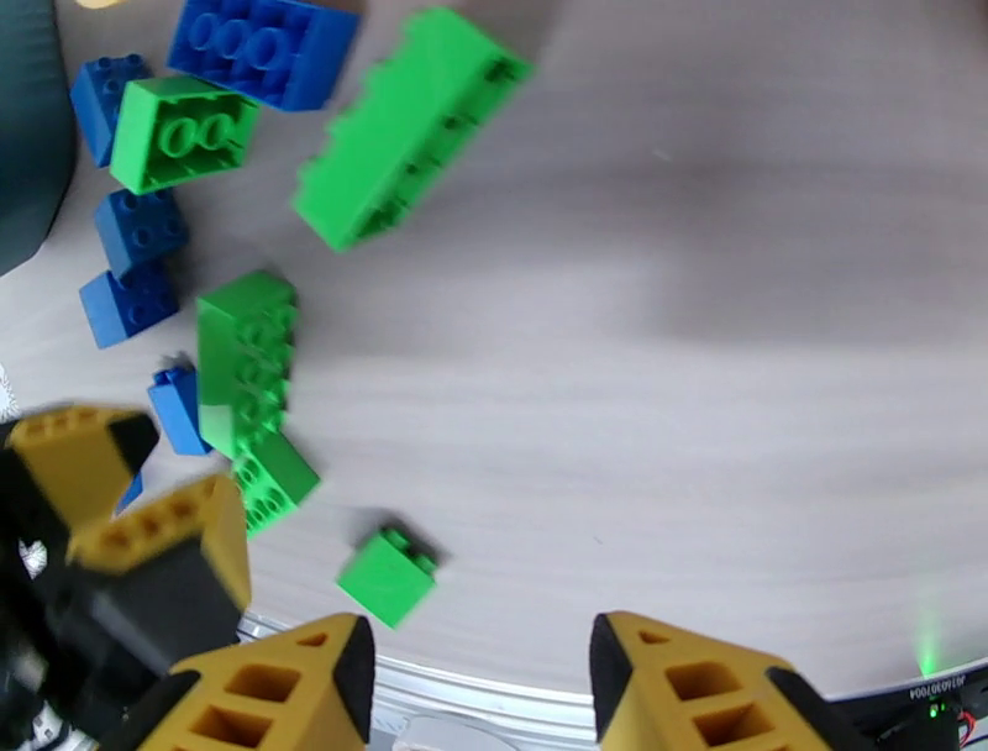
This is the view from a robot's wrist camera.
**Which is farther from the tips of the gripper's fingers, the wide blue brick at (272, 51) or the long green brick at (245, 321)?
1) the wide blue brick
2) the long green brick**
1

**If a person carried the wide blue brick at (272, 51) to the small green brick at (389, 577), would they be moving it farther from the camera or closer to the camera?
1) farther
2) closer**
1

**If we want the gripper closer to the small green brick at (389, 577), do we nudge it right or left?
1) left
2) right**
1

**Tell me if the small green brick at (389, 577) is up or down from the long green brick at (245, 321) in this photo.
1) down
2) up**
1

